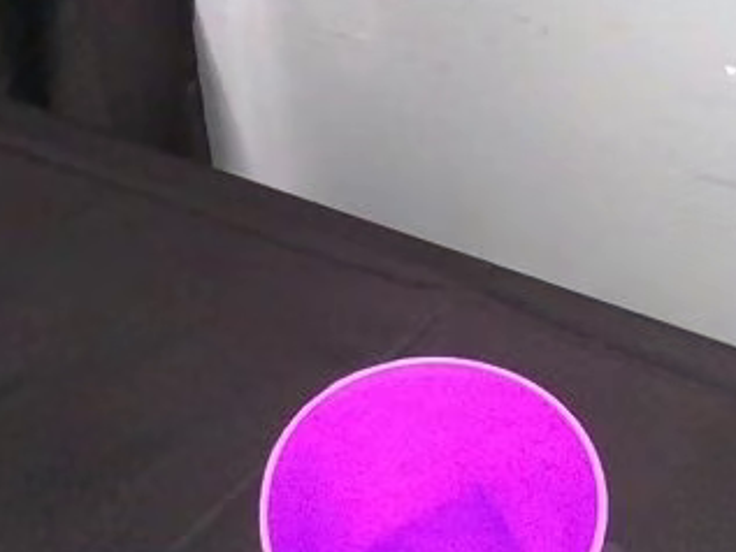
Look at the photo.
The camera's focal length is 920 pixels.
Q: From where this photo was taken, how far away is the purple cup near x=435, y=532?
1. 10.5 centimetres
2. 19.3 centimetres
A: 2
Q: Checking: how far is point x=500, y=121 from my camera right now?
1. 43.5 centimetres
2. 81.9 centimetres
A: 2
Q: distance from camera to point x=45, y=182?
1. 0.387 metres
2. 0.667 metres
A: 2
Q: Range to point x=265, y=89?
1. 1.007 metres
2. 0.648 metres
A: 1
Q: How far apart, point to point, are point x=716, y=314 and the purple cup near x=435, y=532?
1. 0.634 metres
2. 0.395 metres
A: 1
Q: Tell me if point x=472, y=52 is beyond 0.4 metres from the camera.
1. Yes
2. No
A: 1
